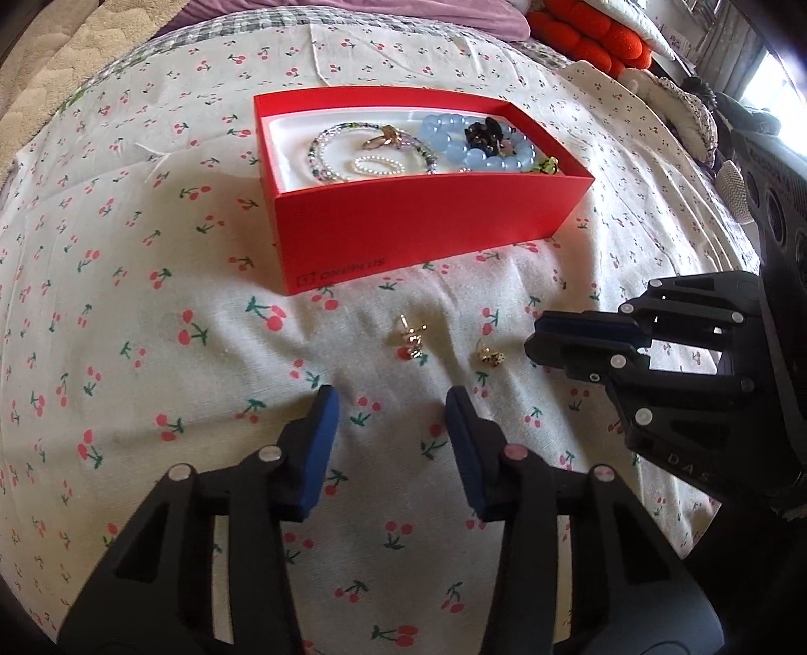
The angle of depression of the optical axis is 63°.
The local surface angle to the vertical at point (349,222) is 6°.
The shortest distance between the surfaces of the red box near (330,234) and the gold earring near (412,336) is 23 mm.
